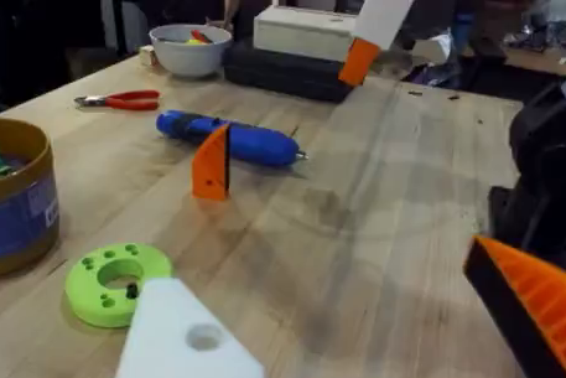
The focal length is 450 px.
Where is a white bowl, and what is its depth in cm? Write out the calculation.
Pixel: (191, 61)
Edges: (155, 51), (223, 51)
Apparent size = 223 - 155 = 68 px
Real size: about 12.1 cm
Distance = focal length * real size / apparent size = 450 * 12.1 / 68 = 80.1 cm
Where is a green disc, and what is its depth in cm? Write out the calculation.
Pixel: (103, 305)
Edges: (81, 319), (144, 244)
Apparent size = sqrt((144 - 81)^2 + (319 - 244)^2) = 98 px
Real size: about 8.6 cm
Distance = focal length * real size / apparent size = 450 * 8.6 / 98 = 39.5 cm
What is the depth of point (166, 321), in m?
0.14
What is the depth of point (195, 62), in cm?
81.2
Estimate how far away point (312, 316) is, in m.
0.38
